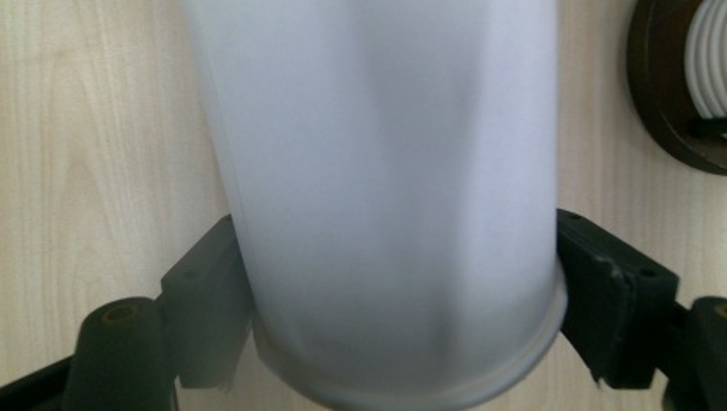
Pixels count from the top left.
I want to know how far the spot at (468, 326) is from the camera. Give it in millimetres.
66
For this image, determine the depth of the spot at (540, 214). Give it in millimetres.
66
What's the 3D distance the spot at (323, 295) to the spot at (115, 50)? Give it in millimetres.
150
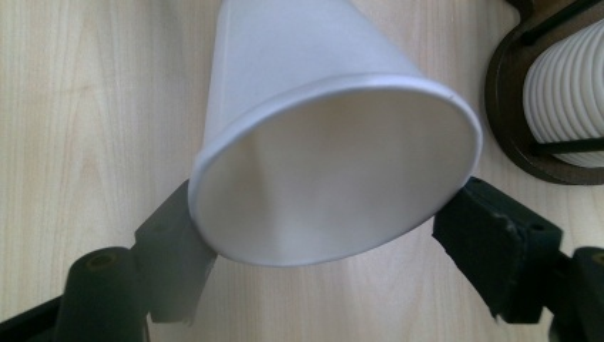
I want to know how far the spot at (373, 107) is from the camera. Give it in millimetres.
85
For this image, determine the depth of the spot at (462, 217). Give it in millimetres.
84
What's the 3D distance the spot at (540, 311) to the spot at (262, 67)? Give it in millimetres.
82
